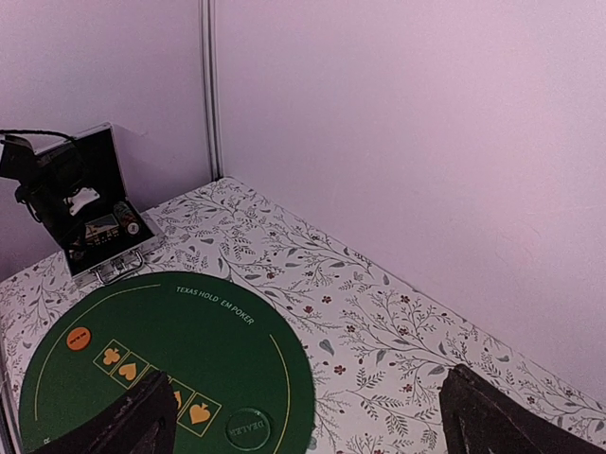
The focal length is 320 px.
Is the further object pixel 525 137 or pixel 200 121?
pixel 200 121

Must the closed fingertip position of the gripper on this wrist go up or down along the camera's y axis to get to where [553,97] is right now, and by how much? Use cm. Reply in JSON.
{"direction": "up", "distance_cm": 20.9}

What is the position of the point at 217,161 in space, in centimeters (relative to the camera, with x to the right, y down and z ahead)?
(-25.6, -18.8, 91.4)

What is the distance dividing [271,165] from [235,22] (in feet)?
1.17

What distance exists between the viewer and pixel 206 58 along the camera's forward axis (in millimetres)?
733

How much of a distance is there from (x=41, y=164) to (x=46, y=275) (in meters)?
0.28

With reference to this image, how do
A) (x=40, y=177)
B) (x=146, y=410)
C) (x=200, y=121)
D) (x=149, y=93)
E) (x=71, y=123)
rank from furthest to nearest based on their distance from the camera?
(x=200, y=121) → (x=149, y=93) → (x=71, y=123) → (x=40, y=177) → (x=146, y=410)

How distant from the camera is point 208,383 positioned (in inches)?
16.33

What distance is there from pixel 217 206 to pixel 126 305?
347mm

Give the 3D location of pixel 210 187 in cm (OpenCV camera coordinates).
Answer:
(-25.8, -10.4, 86.2)

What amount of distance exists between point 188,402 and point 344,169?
0.48 m

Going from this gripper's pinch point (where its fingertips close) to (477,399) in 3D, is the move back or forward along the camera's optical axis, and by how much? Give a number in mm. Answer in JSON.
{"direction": "back", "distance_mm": 21}

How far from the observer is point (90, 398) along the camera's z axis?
36.1 centimetres

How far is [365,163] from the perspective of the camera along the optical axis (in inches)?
21.96

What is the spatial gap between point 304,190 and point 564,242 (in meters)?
0.52

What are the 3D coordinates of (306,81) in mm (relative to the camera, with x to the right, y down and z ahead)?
(3, -273, 574)

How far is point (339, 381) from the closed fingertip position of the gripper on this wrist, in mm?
384

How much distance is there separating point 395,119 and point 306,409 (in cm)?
45.0

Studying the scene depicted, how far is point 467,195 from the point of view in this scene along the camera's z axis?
0.44 m

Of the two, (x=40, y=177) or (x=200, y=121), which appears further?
(x=200, y=121)

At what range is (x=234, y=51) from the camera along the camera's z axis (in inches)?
26.70

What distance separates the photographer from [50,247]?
0.64 meters

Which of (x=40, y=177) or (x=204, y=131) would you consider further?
(x=204, y=131)

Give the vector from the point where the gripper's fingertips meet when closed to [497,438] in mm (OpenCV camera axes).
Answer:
(48, 3, -33)

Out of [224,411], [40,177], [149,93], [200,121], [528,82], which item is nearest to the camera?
[528,82]

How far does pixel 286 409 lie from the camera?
0.39m

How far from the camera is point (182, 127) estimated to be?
79.9 centimetres
